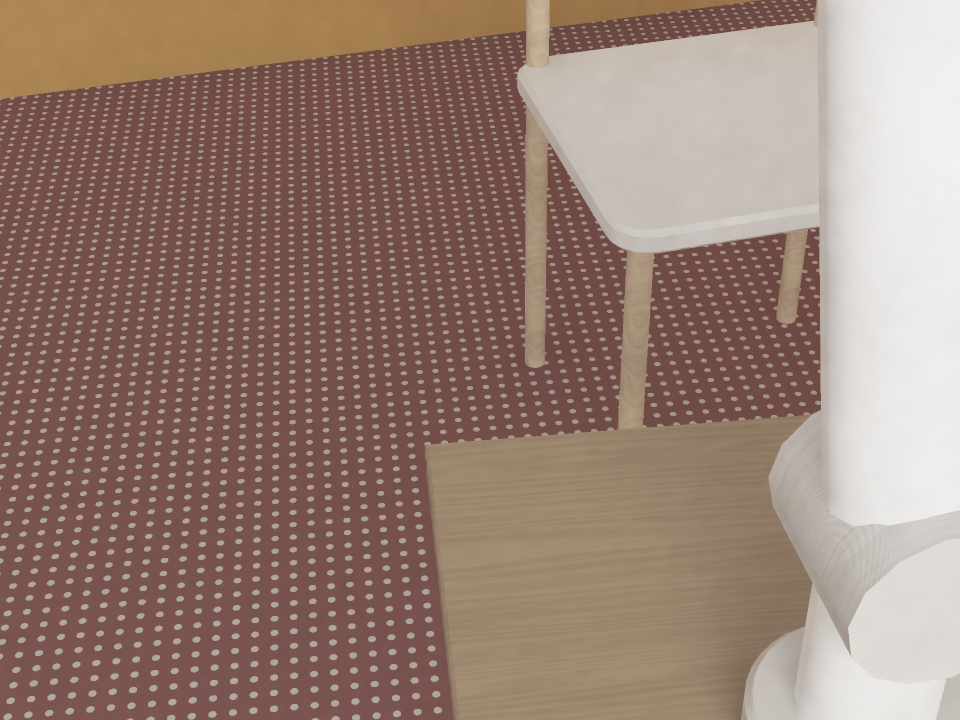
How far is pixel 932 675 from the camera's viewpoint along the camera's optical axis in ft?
2.365

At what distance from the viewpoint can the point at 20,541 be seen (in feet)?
6.109

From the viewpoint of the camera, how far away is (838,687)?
763 millimetres

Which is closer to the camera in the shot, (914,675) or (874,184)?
(874,184)

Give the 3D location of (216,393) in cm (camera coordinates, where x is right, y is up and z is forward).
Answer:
(-36.2, -4.6, 208.7)

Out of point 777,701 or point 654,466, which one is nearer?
point 777,701

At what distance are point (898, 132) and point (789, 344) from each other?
1.627 metres

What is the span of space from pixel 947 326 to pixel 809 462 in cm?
14.4

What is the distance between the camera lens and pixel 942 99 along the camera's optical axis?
544mm

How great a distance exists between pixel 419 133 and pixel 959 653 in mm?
2042

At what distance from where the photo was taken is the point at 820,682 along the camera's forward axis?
0.774 meters

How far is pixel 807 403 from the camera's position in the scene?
6.727 feet

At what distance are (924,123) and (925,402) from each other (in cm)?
13.5

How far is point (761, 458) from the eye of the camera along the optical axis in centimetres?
102.3

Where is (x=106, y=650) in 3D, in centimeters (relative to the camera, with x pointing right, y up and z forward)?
(-42.3, -32.9, 172.0)

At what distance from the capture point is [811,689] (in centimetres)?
78.4

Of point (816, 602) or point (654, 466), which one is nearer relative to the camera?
point (816, 602)

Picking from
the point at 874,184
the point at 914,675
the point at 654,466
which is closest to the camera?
the point at 874,184

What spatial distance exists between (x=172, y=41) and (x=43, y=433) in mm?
1039

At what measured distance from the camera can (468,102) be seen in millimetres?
2746

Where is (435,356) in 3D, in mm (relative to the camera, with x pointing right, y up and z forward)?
(-63, 5, 2146)

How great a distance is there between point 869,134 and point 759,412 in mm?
1499

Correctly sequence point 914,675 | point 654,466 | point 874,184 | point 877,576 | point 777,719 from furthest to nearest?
point 654,466
point 777,719
point 914,675
point 877,576
point 874,184
